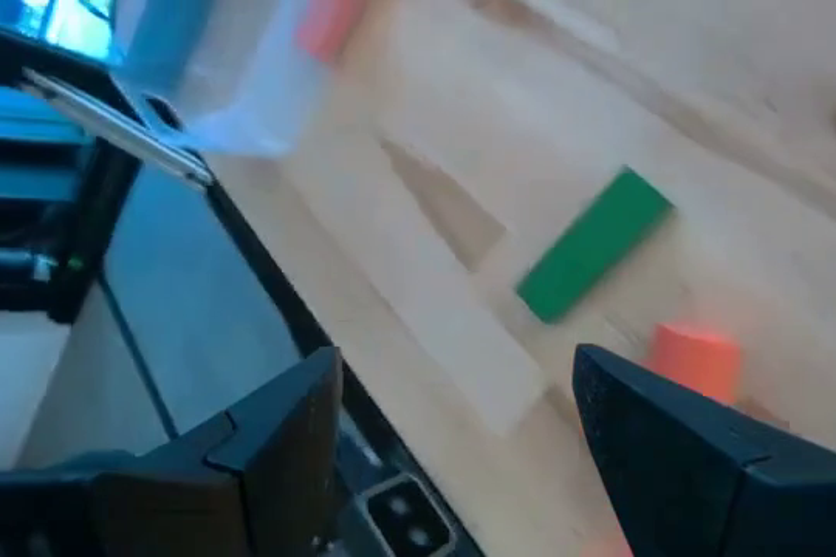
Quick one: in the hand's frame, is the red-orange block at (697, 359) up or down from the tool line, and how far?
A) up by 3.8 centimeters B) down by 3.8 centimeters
B)
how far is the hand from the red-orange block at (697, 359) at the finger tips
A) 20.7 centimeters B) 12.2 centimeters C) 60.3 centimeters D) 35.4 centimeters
B)
